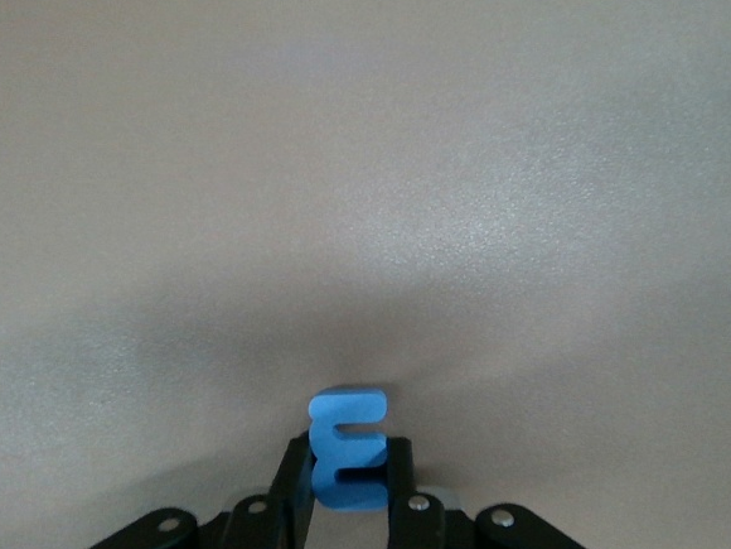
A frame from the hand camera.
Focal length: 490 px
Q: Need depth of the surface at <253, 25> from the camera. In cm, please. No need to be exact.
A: I'd estimate 16cm.
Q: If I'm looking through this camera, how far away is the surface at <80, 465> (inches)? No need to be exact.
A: About 6in from the camera.
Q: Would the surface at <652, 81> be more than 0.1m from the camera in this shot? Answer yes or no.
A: yes
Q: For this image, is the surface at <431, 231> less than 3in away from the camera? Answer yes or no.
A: no
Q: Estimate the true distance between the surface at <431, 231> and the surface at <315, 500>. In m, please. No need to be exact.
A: It's about 0.09m.
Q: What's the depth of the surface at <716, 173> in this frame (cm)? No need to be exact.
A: It's about 15cm away.
